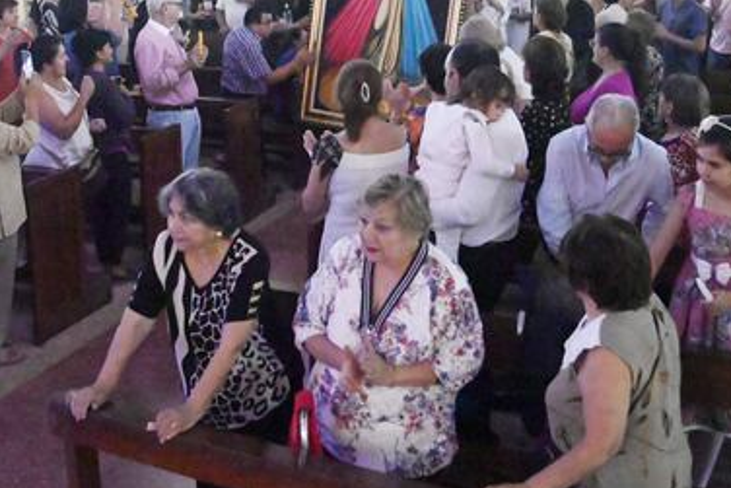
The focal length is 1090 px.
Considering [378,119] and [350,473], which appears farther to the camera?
[378,119]

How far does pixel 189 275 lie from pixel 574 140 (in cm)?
164

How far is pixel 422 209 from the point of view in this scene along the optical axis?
2922mm

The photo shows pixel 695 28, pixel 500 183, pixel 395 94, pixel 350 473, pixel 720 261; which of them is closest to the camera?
pixel 350 473

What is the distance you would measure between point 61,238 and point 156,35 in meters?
1.58

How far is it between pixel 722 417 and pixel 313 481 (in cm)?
169

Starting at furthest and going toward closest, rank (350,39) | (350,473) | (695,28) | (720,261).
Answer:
1. (695,28)
2. (350,39)
3. (720,261)
4. (350,473)

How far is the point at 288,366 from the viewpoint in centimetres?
369

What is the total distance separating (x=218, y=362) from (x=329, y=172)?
4.66 ft

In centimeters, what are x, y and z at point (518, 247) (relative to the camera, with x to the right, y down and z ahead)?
(66, 1, 478)

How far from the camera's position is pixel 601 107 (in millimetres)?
3870

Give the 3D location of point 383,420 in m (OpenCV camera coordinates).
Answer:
(0.05, 0.48, 3.05)

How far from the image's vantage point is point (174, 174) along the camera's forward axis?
6.65 meters

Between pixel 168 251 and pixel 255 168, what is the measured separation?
4.38m

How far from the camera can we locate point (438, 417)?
308cm

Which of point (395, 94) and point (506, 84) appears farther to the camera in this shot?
point (395, 94)

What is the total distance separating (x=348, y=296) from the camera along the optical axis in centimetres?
302

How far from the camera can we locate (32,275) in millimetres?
5478

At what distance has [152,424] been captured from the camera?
3044 mm

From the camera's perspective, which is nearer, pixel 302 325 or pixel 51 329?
pixel 302 325

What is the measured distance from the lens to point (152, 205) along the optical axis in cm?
641

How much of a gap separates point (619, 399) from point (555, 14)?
3.96 metres

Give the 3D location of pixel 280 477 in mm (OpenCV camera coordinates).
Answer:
(-219, 596, 2847)
